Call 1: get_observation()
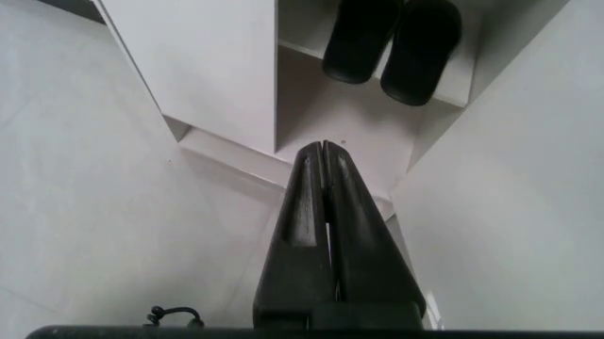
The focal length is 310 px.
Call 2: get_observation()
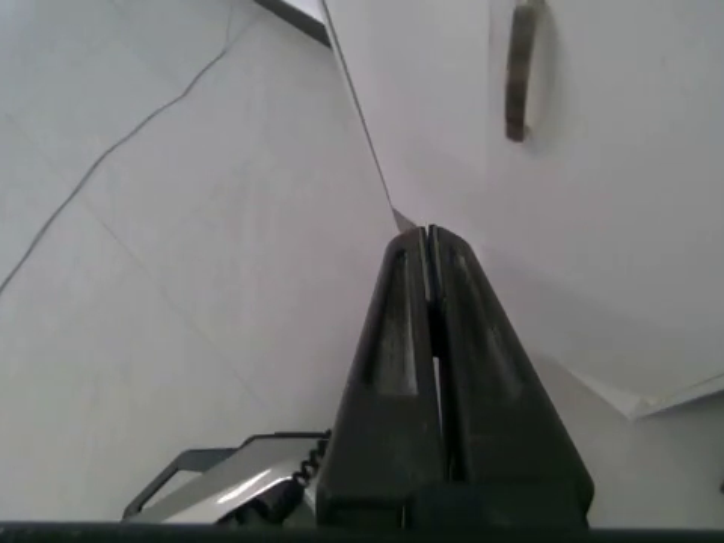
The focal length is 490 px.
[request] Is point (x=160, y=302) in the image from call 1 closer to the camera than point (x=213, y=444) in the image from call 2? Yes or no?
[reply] Yes
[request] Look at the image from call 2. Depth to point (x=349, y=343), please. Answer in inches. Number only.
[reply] 34.6
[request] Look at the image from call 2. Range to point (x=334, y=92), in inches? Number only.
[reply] 42.4
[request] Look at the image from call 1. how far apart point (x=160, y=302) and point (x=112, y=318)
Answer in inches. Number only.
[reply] 3.7
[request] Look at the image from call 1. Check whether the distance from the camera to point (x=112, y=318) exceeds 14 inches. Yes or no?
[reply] Yes
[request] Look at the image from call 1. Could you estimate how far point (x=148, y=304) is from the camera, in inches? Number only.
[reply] 24.7
